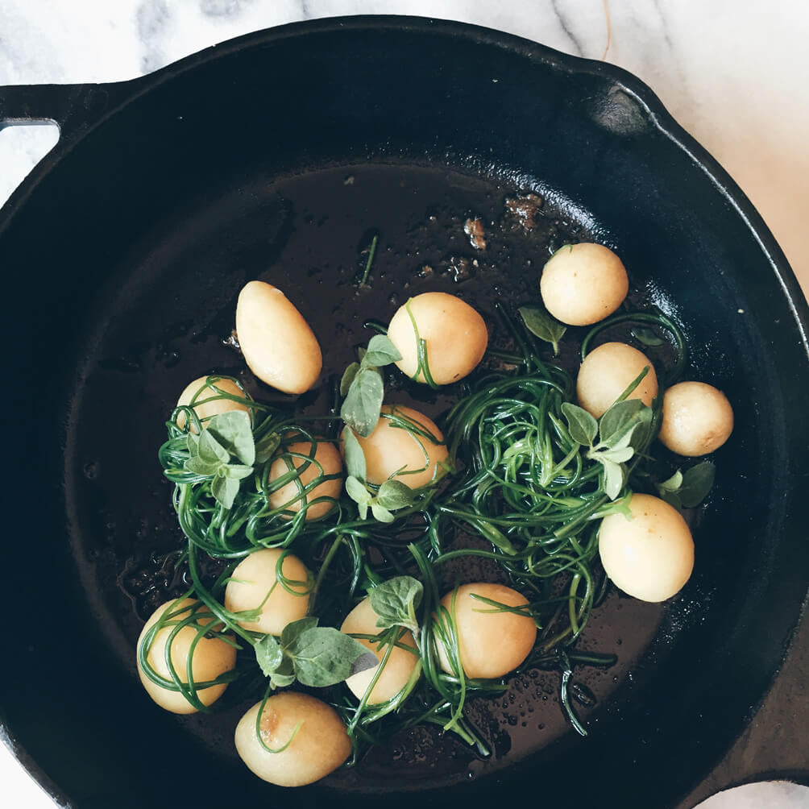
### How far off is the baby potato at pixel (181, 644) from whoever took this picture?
around 40.3 centimeters

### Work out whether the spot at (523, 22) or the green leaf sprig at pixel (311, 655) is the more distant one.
the spot at (523, 22)

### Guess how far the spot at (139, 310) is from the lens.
around 45.6 centimeters

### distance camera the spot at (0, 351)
around 43.3 centimeters

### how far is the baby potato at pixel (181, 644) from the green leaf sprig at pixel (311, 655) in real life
around 5.3 centimeters

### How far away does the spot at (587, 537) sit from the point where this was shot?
around 43.5 centimeters

